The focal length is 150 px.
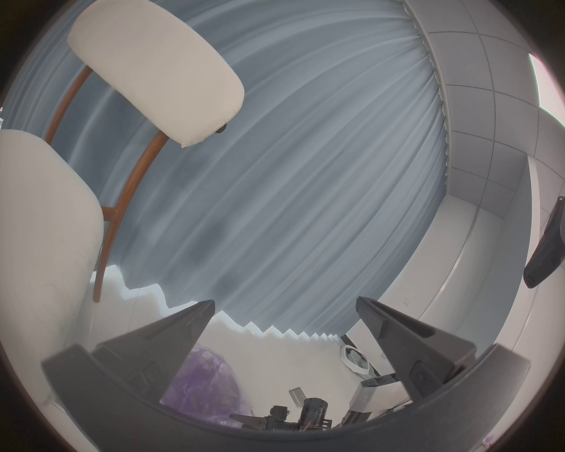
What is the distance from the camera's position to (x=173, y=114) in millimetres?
167

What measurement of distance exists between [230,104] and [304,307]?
1.071 meters

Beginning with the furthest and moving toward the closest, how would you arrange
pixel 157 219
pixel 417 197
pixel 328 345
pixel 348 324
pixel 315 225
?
pixel 348 324, pixel 328 345, pixel 417 197, pixel 315 225, pixel 157 219

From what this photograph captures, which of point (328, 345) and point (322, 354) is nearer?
point (322, 354)

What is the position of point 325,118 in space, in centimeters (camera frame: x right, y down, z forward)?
(16.9, -42.7, 51.1)

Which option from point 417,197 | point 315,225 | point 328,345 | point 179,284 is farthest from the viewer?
point 328,345

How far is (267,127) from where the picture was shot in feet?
1.426

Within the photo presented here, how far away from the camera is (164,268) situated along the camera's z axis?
52.5 cm

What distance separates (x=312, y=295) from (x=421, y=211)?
4.623 feet

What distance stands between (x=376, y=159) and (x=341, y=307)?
45.94 inches

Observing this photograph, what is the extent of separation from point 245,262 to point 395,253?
1.381m

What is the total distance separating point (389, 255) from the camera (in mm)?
1188

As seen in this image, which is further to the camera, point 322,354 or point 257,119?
point 322,354

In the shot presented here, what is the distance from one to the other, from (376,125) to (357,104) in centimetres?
21.2

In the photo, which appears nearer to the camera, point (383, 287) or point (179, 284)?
point (179, 284)

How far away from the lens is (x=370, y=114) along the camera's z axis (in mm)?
613

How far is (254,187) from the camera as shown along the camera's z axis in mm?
517

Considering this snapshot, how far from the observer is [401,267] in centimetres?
156.2

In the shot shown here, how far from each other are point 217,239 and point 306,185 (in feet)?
1.401

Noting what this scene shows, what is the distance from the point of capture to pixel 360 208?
2.530 feet

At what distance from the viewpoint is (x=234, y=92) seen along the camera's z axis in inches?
7.00

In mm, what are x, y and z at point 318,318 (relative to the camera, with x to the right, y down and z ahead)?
(290, 741, 1102)

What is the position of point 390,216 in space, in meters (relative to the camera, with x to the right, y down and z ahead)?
(0.760, -0.078, 0.943)
